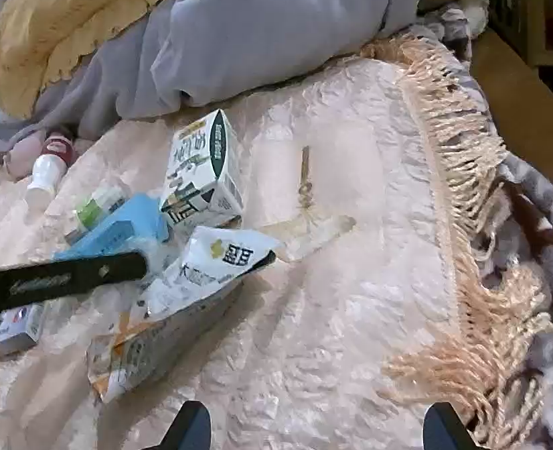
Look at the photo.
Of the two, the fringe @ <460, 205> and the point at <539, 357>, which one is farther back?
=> fringe @ <460, 205>
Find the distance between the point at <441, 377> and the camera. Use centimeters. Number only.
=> 14.5
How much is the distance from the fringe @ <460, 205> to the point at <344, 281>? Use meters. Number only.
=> 0.076
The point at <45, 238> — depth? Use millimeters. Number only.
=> 400
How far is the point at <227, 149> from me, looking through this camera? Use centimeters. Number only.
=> 30.4
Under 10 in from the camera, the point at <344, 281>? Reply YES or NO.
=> YES.
